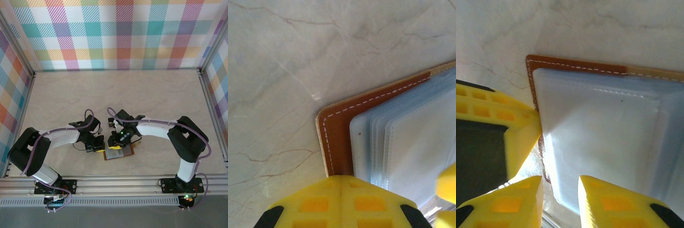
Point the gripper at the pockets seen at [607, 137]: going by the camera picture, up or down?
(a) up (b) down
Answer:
(a)
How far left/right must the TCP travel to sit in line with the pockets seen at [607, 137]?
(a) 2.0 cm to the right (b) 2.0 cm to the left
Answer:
(a)
